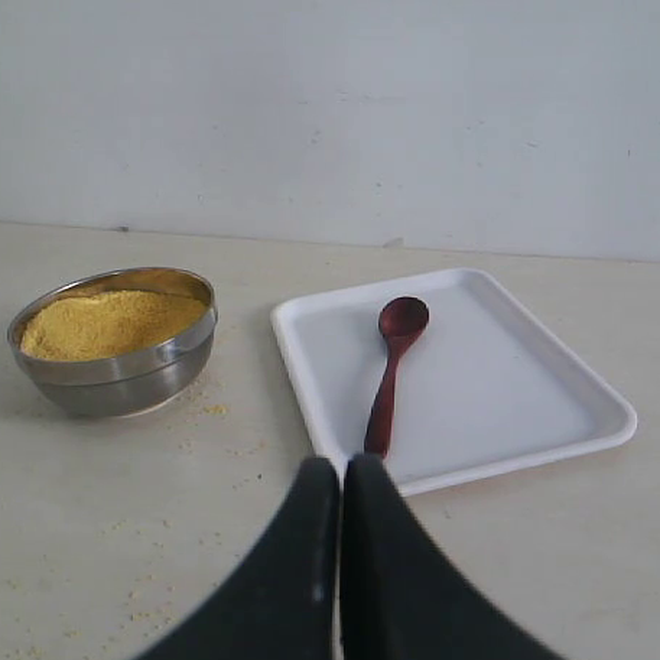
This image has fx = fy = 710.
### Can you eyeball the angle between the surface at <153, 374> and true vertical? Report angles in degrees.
15°

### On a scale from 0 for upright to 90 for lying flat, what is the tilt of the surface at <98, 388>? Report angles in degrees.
17°

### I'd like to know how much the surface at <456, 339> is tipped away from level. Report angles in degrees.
1°

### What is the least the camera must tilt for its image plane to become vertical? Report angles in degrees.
30°

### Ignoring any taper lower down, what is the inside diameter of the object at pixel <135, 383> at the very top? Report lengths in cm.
13.2 centimetres

